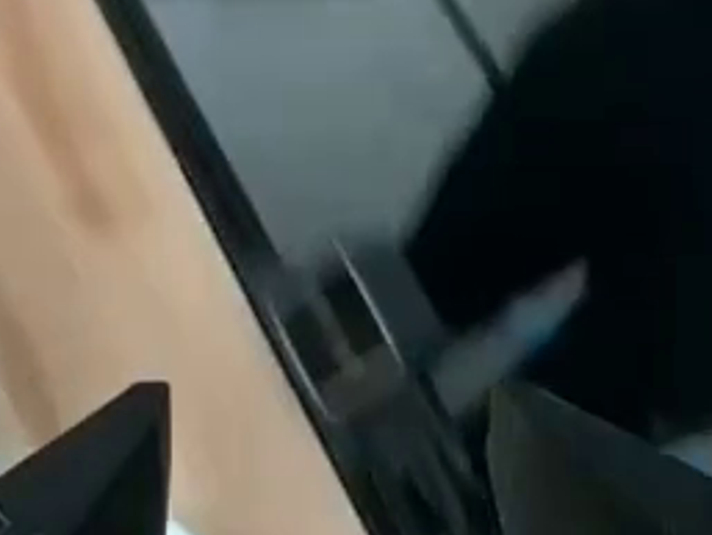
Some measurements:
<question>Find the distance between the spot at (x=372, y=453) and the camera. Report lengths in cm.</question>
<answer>31.8 centimeters</answer>
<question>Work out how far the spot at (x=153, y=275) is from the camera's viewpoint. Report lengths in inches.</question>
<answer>12.2 inches</answer>
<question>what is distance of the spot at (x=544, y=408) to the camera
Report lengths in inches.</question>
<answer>3.9 inches</answer>
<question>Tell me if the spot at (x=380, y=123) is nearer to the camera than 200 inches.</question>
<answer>yep</answer>
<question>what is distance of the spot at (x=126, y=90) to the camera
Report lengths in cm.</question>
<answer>34.8 centimeters</answer>
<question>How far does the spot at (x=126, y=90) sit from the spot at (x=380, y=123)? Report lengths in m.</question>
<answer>1.550 meters</answer>
